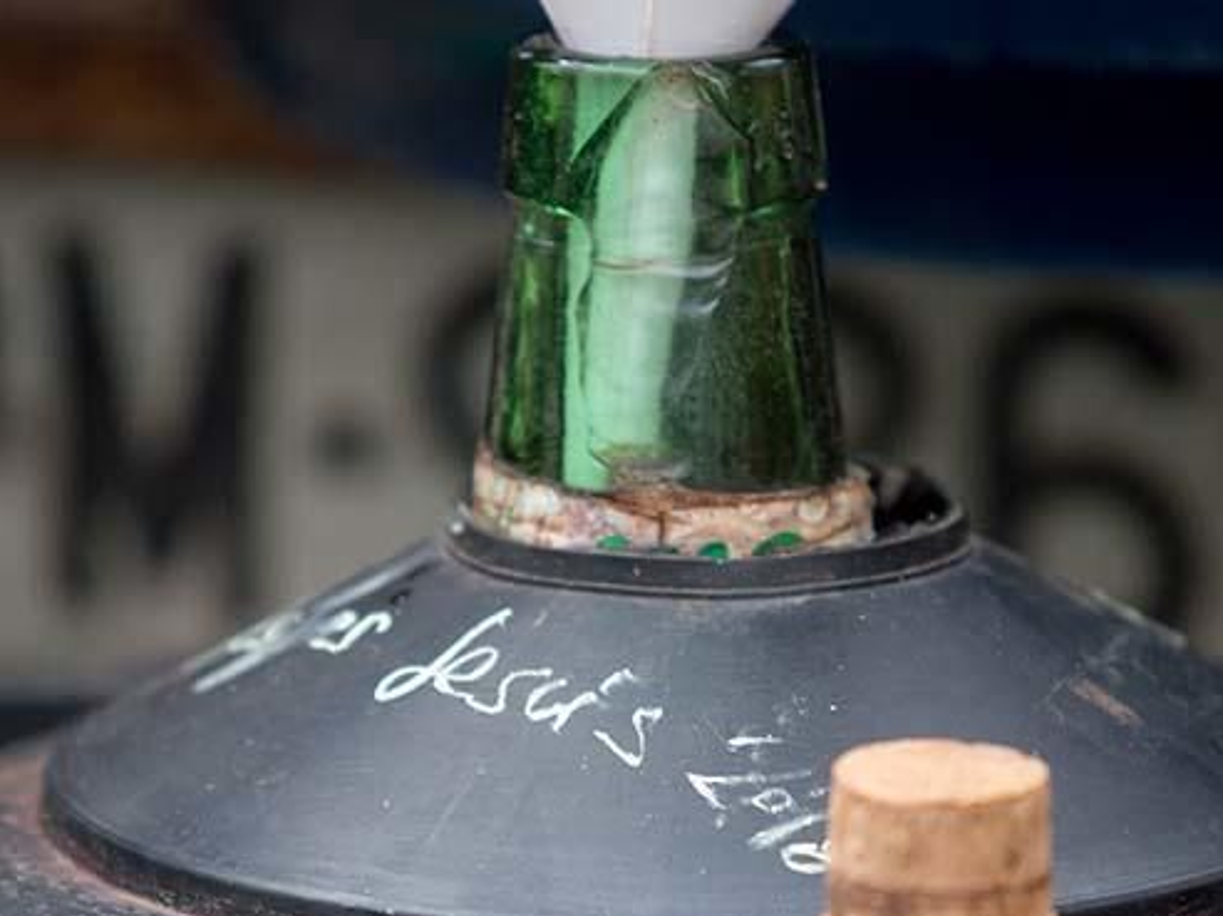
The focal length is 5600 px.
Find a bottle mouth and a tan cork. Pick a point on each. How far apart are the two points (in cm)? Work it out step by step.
Bottle mouth: pixel (606, 85), depth ~ 77.4 cm
Tan cork: pixel (938, 902), depth ~ 70.4 cm
Difference across the image ~ 12.0 cm
Depth difference = 77.4 - 70.4 = 7.0 cm
Distance = sqrt(difference across the image**2 + depth difference**2) = sqrt(12.0**2 + 7.0**2) = 13.9 cm
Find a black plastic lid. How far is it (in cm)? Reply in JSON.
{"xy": [673, 755], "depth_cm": 76.0}
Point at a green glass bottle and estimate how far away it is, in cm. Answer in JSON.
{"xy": [663, 311], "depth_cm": 78.1}
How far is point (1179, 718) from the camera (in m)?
0.796
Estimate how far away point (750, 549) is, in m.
0.795
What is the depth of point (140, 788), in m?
0.791
